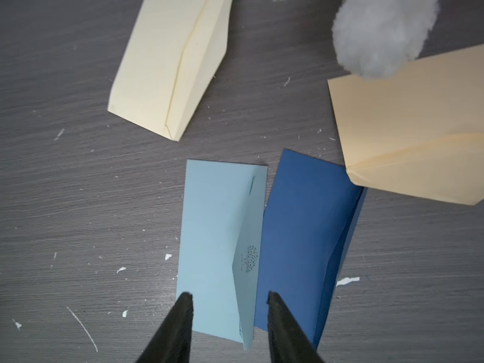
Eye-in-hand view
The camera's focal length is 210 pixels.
(1) On which side, left or right, of the fingers is the dark blue envelope at (314,204)?
Solution: right
(2) On which side, left or right, of the fingers is the light blue envelope at (225,187)?
Solution: left
(3) How far ahead, along the approach direction, is the dark blue envelope at (314,204) from the gripper fingers in centimetres? A rough figure will do. Digits only.
Solution: 15
